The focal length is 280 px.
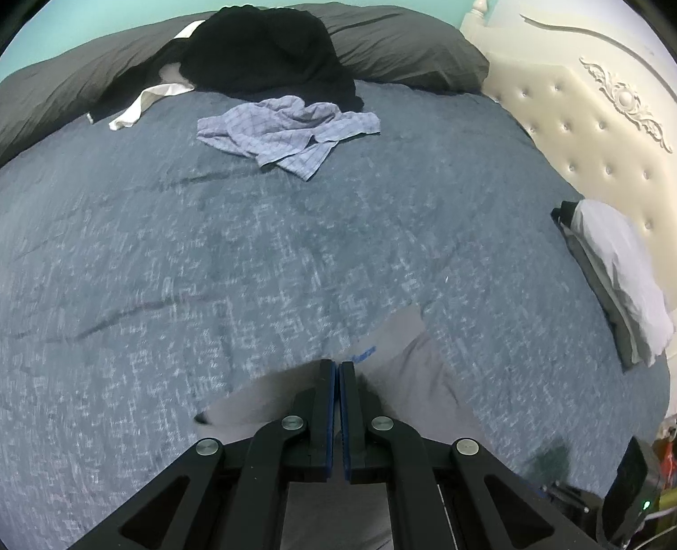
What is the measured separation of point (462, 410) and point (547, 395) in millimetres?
147

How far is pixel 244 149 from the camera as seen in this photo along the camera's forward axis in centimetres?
35.6

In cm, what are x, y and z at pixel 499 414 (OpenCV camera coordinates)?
(17.9, 15.0, 23.6)

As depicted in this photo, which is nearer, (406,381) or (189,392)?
(189,392)

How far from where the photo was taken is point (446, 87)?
27.52 inches

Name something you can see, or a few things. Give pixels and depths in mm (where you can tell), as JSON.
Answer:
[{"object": "tufted cream headboard", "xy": [602, 124]}, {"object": "crumpled light blue checked garment", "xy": [289, 133], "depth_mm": 372}, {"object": "black garment", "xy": [267, 48]}, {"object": "grey garment", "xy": [405, 375], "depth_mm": 239}, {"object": "dark grey duvet", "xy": [401, 44]}]

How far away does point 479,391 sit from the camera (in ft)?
0.807

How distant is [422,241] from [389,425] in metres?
0.291

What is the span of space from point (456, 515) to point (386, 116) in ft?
2.091

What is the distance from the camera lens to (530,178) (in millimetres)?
550

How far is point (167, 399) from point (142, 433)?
4.0 cm

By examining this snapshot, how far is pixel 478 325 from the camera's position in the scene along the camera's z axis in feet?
0.950

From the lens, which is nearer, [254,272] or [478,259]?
[254,272]

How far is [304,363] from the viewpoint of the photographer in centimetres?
22.5

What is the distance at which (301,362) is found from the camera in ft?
0.738

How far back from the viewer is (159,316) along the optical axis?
8.39 inches

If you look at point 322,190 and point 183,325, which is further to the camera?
point 322,190

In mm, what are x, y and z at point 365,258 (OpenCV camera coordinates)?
(29, -19, 300)
